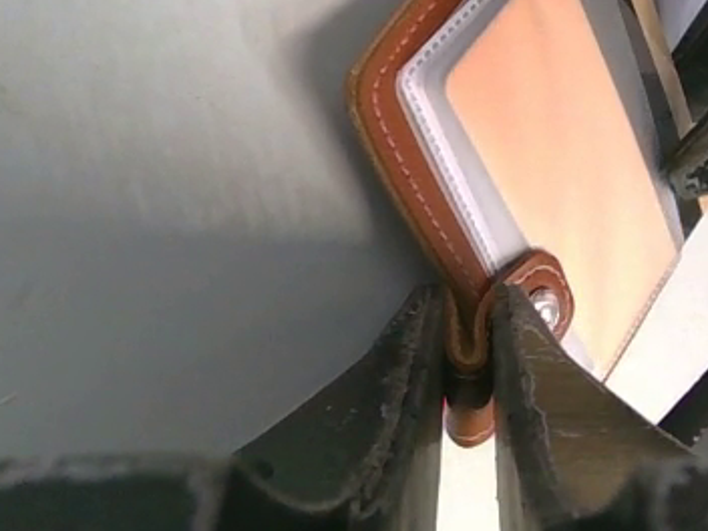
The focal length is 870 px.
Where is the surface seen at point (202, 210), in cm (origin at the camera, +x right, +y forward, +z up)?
(-2.0, 12.0, 0.8)

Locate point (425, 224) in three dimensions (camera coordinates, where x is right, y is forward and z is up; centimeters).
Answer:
(1.2, 13.8, 0.7)

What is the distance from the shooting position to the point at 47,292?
107mm

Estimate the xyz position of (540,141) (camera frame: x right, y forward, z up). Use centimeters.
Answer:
(3.4, 15.1, 2.2)

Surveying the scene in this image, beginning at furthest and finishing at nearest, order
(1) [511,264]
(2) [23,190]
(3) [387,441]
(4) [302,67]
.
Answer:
(1) [511,264] → (4) [302,67] → (2) [23,190] → (3) [387,441]

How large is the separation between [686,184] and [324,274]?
0.09m

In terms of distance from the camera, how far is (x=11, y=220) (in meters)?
0.10

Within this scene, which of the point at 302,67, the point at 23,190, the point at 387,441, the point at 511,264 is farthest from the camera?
the point at 511,264

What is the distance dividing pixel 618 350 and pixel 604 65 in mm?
62

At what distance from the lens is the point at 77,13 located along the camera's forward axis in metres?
0.10

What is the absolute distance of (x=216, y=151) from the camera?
119 millimetres

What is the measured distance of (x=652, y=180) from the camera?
17.7 centimetres

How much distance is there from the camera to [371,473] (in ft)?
0.24

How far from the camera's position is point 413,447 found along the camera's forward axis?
0.09 metres

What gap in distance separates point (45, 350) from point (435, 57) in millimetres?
68

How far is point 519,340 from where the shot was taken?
0.370 ft

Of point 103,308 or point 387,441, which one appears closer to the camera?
point 387,441

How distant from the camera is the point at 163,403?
12.1 cm

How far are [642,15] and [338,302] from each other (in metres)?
0.08

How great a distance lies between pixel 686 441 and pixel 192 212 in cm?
17.9

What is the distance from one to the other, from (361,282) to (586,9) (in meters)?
0.07

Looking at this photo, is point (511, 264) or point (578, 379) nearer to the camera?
point (578, 379)
